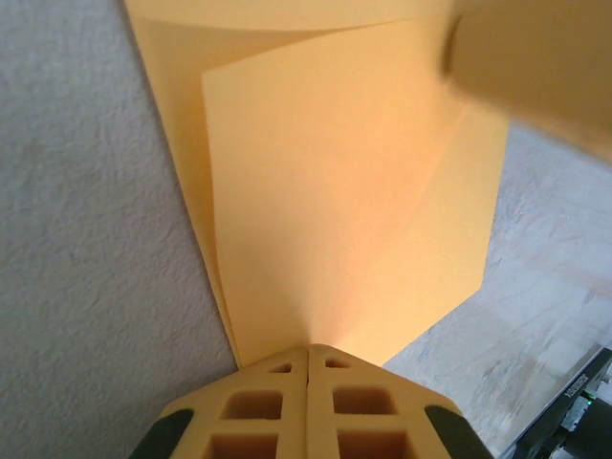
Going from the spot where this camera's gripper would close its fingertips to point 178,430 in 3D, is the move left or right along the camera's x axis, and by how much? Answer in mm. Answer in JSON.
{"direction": "left", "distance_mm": 20}

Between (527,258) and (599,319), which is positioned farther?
(599,319)

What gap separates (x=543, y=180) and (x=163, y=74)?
144mm

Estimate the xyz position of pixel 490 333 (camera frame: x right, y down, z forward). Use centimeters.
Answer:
(8.6, 4.9, 17.0)

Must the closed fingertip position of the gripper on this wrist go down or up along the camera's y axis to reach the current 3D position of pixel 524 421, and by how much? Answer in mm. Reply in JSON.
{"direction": "down", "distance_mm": 124}

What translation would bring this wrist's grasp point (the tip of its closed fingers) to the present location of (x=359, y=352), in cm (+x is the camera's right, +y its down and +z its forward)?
(1.6, 0.2, 1.4)

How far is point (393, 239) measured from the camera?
0.098 m

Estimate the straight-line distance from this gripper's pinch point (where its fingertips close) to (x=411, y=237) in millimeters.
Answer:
44

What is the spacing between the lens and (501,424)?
25.3 cm

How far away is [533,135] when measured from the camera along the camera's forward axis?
12.3cm

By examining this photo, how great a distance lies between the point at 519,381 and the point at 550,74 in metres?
0.233

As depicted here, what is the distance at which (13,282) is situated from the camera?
5.0cm

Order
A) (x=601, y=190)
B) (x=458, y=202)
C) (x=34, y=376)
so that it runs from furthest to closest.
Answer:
1. (x=601, y=190)
2. (x=458, y=202)
3. (x=34, y=376)

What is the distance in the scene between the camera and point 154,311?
64 mm

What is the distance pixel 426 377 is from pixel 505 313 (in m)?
0.056

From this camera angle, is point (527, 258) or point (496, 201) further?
point (527, 258)

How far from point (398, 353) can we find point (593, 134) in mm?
86

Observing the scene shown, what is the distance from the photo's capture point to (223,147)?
6.0 cm

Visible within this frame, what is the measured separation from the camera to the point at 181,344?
7.0 cm

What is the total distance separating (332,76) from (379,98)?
1.4 cm

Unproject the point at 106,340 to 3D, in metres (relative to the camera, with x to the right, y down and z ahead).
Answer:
(-0.032, 0.019, 0.061)

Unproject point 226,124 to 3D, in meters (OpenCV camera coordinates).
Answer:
(-0.012, -0.016, 0.059)

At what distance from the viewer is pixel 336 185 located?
78 mm

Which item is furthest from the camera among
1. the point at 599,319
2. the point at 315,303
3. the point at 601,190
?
the point at 599,319

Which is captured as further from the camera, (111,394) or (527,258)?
(527,258)

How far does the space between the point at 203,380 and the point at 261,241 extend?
3.2 centimetres

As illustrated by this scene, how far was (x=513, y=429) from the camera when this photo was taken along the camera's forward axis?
286 mm
